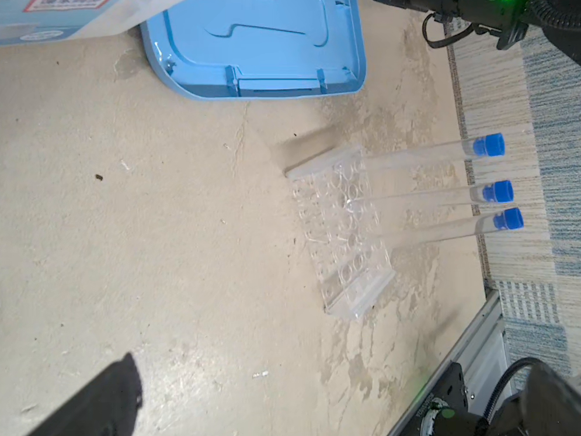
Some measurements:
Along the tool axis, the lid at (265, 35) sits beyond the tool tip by 11.4 in.
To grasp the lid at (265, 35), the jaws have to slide left.
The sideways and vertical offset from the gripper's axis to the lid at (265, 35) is 2.0 in left and 1.0 in up.
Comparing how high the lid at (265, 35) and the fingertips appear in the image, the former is higher.
